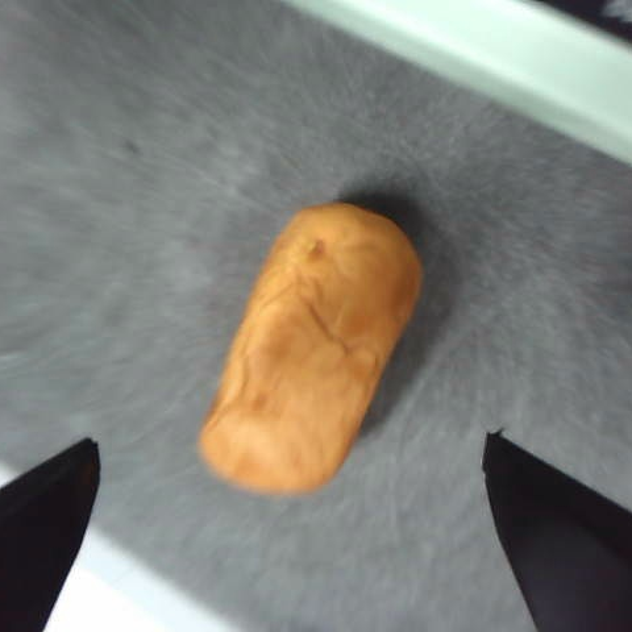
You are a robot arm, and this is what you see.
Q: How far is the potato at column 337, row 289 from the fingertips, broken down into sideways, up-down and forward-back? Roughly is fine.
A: right 12 mm, up 19 mm and forward 52 mm
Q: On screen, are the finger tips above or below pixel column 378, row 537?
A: above
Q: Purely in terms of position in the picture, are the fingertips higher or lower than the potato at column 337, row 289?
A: lower
